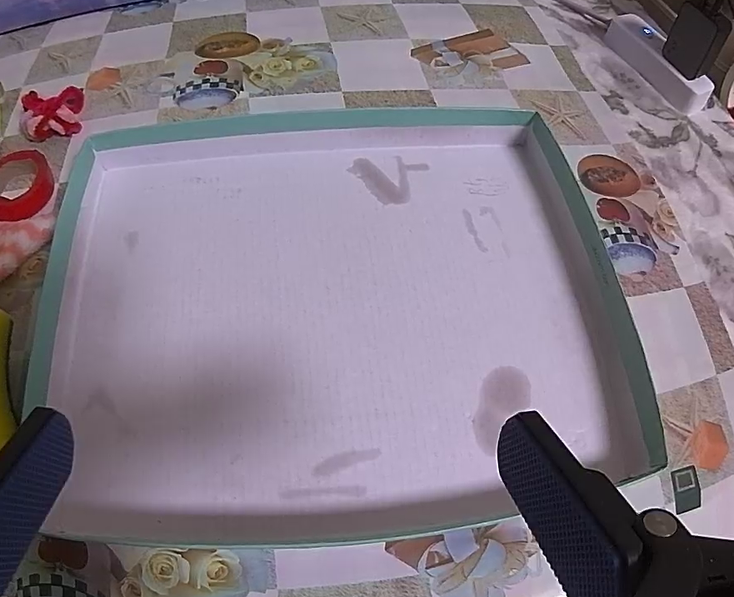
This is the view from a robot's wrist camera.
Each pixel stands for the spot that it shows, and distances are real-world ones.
Length of the straight line joining the point at (472, 343) and the point at (311, 286)? No need to be exact. Reply in plain English.

Around 3 inches, point to point.

depth of the point at (488, 131)
No need to be exact. Reply in plain English.

About 12 inches from the camera.

Which is the more faraway one, the point at (311, 286) or the point at (123, 451)? Reply in plain English.

It's the point at (311, 286).

Estimate the distance between the camera and the point at (707, 424). No need to be exact. Reply in plain English.

That's 10 inches.

which is deeper the point at (267, 82) or the point at (149, 399)
Reply in plain English.

The point at (267, 82) is the more distant one.

